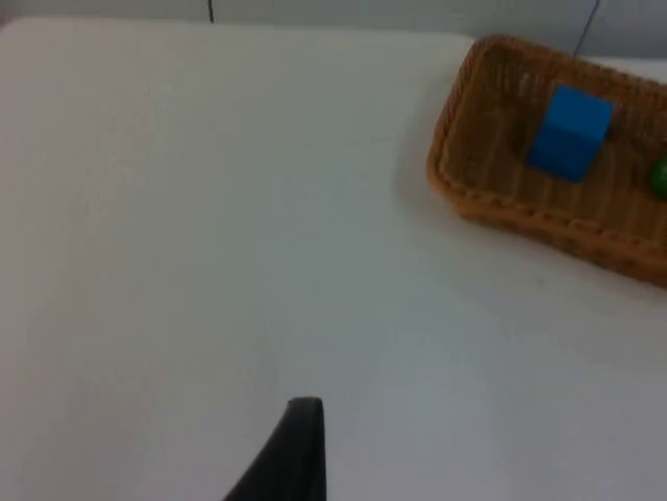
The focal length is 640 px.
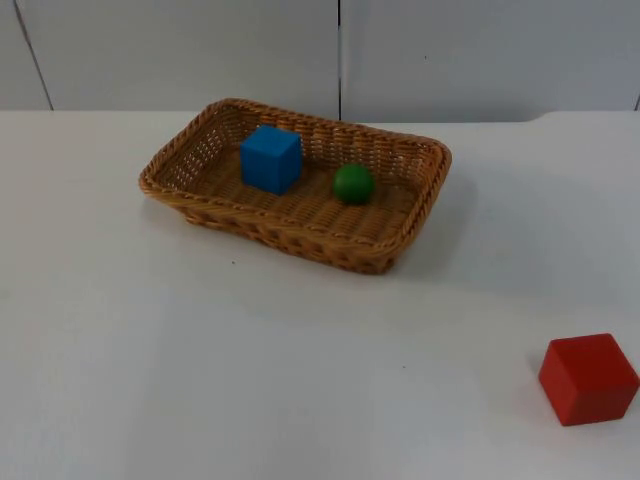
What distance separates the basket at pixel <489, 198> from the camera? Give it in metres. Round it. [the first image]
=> 0.49 m
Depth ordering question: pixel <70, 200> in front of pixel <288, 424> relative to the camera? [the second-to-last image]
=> No
